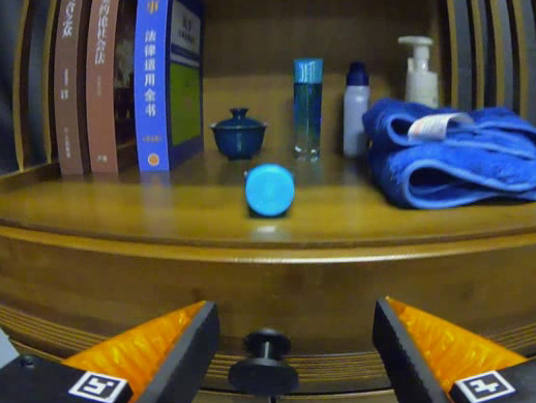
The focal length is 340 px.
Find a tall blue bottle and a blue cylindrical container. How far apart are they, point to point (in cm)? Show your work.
Tall blue bottle: at (307, 106), depth ≈ 41.4 cm
Blue cylindrical container: at (269, 190), depth ≈ 21.6 cm
Difference across the image ≈ 11.2 cm
Depth difference = 41.4 − 21.6 = 19.8 cm
Straight-line distance = √(difference across the image² + depth difference²) = √(11.2² + 19.8²) = 22.7 cm
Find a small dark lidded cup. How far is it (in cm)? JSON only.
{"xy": [239, 134], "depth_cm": 40.0}
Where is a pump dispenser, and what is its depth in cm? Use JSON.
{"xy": [421, 72], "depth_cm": 40.6}
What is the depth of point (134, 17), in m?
0.340
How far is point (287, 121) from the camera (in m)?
0.510
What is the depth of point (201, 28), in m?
0.457
